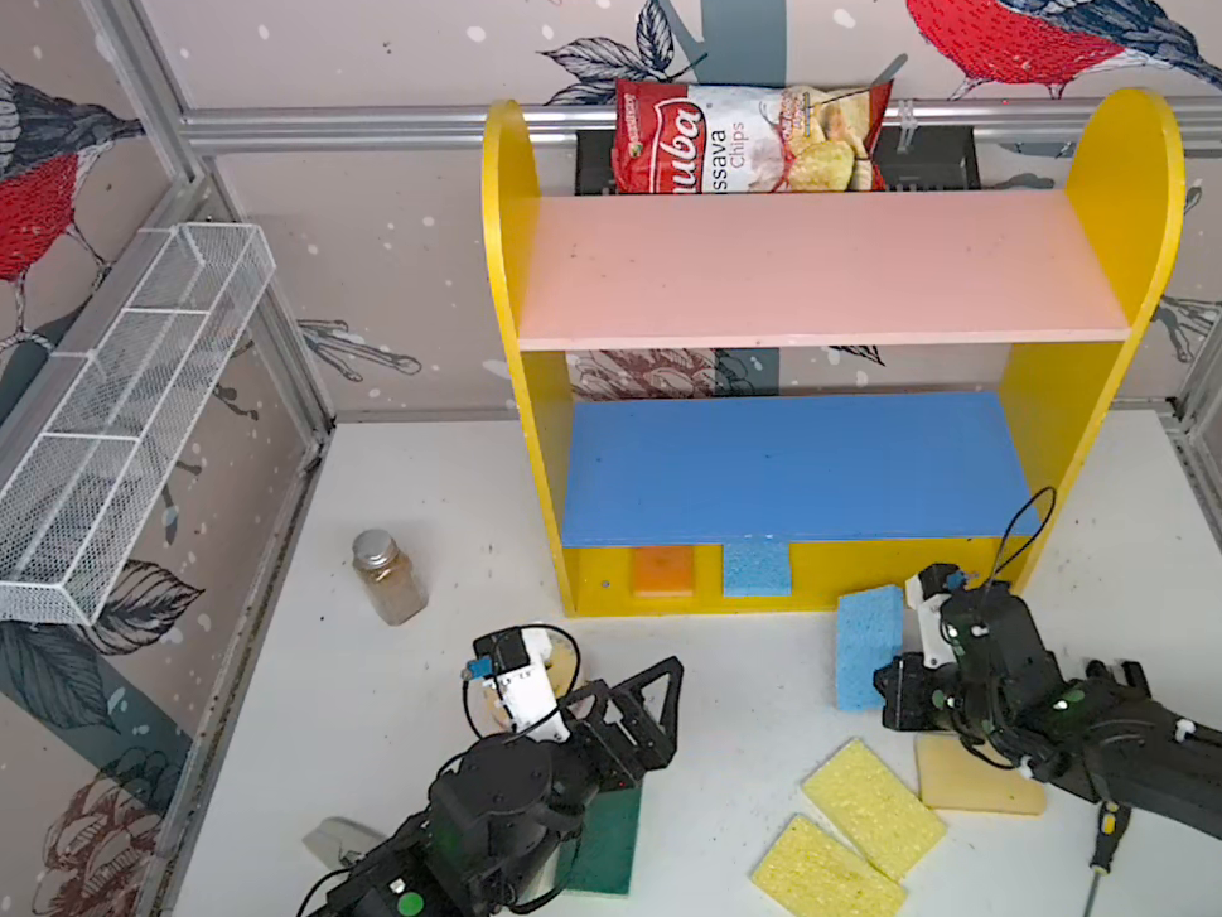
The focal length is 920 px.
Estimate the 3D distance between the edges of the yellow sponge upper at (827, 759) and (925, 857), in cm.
12.3
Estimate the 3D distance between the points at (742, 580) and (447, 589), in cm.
34.2
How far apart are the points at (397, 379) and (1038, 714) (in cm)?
91.5
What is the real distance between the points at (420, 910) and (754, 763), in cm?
42.4
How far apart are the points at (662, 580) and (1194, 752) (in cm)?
59.5
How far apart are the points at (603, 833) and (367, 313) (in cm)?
72.9
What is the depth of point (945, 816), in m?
0.89
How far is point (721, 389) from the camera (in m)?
1.26
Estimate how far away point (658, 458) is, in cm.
99.3
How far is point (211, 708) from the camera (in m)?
1.02
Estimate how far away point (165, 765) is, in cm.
94.3
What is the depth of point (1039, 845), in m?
0.87
